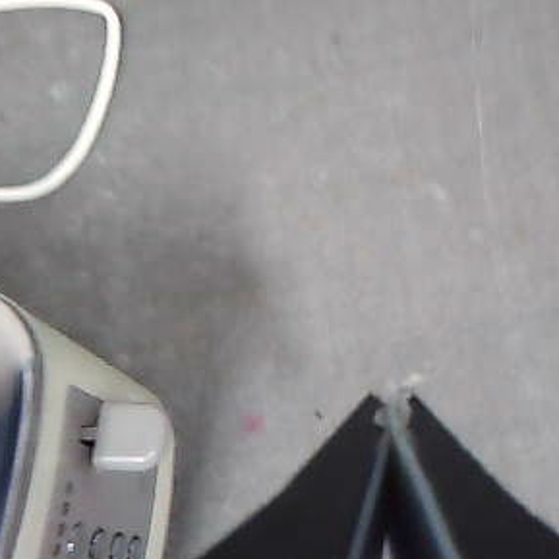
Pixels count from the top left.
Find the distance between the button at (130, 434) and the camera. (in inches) The depth is 13.9 inches.
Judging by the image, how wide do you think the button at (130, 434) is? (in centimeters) 2.8 centimeters or so.
